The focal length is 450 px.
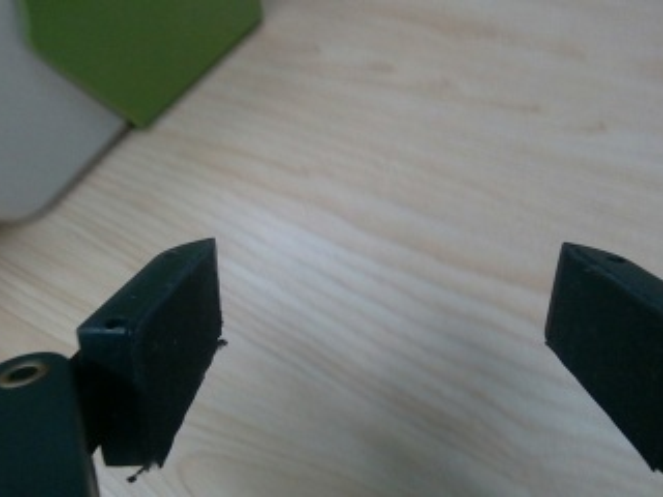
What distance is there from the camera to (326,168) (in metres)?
0.221

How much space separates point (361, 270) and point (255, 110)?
0.118m

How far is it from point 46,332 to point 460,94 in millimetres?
230

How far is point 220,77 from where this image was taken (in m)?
0.267

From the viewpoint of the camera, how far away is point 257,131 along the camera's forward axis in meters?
0.238

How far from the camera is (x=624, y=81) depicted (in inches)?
9.71

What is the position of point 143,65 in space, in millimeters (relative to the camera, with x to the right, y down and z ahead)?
(-93, -91, 225)

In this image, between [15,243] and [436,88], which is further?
[436,88]

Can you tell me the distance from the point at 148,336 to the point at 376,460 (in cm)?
10.5

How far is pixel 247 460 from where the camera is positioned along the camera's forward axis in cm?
14.9

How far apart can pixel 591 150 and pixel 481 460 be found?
6.28 inches

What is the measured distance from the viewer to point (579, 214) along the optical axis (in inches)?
7.74

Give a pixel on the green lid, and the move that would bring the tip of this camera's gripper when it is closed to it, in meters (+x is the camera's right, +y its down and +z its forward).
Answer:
(143, 48), offset (-0.103, -0.107, 0.109)

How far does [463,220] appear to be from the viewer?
198mm

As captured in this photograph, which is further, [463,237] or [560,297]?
[463,237]

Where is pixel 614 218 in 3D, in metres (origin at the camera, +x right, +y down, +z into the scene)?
(0.124, -0.013, 0.194)

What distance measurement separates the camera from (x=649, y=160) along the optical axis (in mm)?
212

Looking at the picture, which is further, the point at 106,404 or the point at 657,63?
the point at 657,63
